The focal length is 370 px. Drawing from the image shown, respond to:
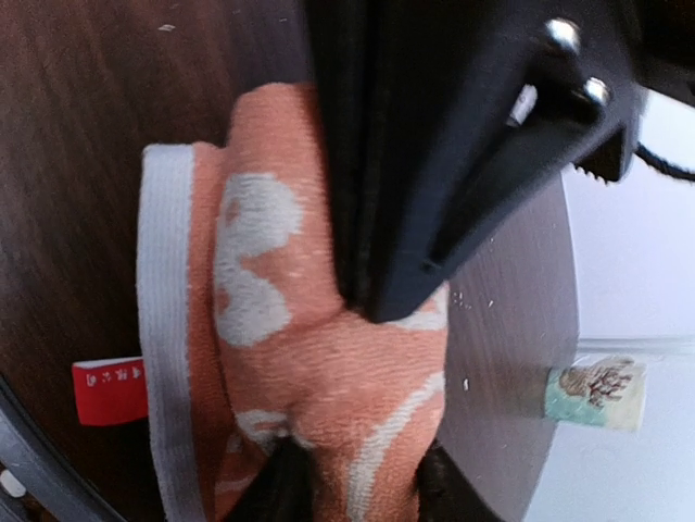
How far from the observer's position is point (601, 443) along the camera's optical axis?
50.6cm

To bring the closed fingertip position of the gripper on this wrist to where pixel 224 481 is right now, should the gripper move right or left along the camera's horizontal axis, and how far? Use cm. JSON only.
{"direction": "left", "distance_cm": 3.9}

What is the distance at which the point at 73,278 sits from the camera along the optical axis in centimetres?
7.4

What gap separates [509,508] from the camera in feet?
1.10

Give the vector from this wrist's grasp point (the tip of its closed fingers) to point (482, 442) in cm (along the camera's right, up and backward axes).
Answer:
(10.2, -9.2, -16.5)

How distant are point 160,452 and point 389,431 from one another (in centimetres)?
6.4

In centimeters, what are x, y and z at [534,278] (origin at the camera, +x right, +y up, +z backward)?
(20.3, -2.2, -37.7)

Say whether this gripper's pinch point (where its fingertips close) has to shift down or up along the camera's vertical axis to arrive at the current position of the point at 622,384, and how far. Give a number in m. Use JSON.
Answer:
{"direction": "down", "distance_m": 0.102}

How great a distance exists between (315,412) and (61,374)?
0.07 metres

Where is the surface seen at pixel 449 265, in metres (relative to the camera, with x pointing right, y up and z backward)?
(0.020, -0.001, -0.075)

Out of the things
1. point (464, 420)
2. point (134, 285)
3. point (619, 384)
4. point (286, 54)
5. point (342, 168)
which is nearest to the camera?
point (342, 168)

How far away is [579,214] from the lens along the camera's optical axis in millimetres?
614

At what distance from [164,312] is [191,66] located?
0.08 m

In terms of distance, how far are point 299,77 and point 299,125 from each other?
0.08 meters

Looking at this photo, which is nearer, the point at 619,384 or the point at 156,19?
the point at 156,19

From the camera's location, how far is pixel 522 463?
0.36 meters

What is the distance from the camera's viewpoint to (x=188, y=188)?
0.09 m

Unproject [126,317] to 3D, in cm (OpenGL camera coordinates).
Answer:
(-6.0, -1.5, -8.4)

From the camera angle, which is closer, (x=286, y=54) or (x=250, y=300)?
(x=250, y=300)

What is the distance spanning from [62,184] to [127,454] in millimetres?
74

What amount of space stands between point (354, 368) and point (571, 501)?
624 millimetres

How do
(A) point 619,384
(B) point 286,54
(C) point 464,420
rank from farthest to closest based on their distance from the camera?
1. (A) point 619,384
2. (C) point 464,420
3. (B) point 286,54

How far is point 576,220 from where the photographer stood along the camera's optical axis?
62.2cm

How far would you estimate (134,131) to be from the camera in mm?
86

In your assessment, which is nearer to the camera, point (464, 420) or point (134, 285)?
point (134, 285)

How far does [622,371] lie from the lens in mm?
370

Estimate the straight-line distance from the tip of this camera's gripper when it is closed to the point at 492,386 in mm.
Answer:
214
